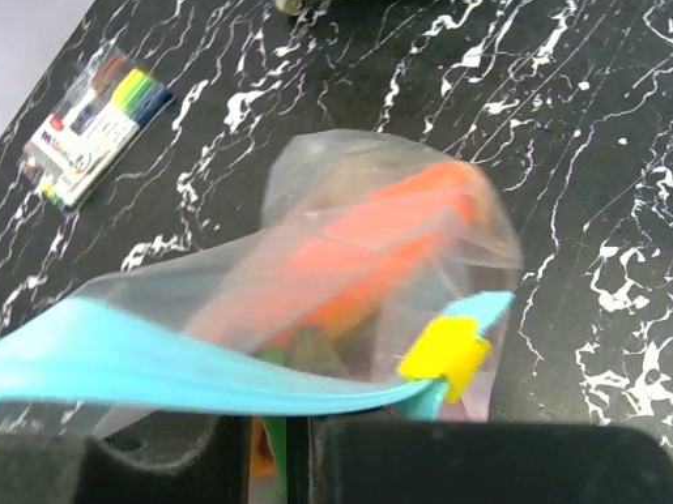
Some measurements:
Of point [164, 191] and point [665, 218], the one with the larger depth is point [164, 191].
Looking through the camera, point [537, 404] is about 315 millimetres away.
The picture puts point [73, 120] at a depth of 522 millimetres.
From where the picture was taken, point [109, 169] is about 495 millimetres away.
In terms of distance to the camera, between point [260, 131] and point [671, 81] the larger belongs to point [260, 131].
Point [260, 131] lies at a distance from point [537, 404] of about 286 millimetres.
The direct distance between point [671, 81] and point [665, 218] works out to 94 millimetres.
